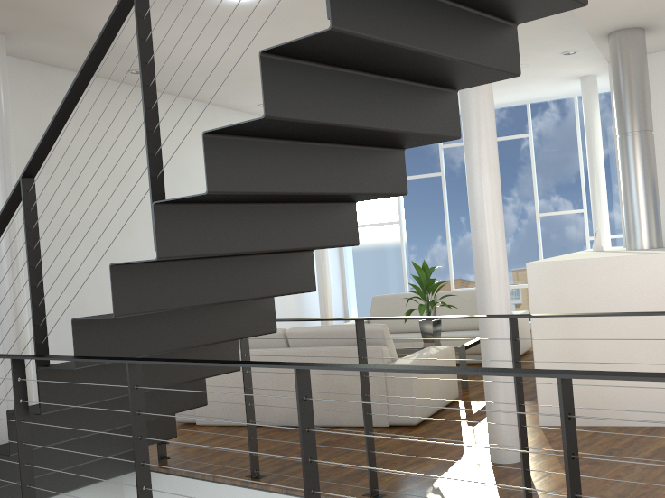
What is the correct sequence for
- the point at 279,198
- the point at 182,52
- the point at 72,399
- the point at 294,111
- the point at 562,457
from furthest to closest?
the point at 182,52 > the point at 562,457 > the point at 72,399 > the point at 279,198 > the point at 294,111

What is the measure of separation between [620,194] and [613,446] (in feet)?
8.75

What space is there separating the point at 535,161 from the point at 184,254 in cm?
660

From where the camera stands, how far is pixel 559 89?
25.4ft

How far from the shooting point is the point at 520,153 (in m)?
8.49

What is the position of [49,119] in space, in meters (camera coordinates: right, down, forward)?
(-1.89, -0.87, 5.48)

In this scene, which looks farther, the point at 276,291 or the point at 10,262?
the point at 10,262

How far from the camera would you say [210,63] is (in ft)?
18.9

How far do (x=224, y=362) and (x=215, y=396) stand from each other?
9.28ft

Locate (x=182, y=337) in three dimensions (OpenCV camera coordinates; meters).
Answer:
(-0.56, 0.33, 3.01)

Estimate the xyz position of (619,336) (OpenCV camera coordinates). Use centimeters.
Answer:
(142, 44, 389)

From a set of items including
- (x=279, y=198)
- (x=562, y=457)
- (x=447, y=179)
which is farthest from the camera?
(x=447, y=179)

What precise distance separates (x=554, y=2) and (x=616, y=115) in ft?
9.10

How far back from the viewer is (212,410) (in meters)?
4.87

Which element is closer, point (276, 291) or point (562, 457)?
point (276, 291)

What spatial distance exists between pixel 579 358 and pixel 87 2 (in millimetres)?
3155

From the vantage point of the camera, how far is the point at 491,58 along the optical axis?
2.43 m

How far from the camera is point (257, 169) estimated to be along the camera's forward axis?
2.34 m

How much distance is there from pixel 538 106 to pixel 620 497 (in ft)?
20.2

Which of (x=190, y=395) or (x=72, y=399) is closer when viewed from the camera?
(x=72, y=399)

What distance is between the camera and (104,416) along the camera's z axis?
330cm

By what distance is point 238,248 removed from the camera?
8.51ft

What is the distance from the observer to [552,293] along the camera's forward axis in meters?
4.02
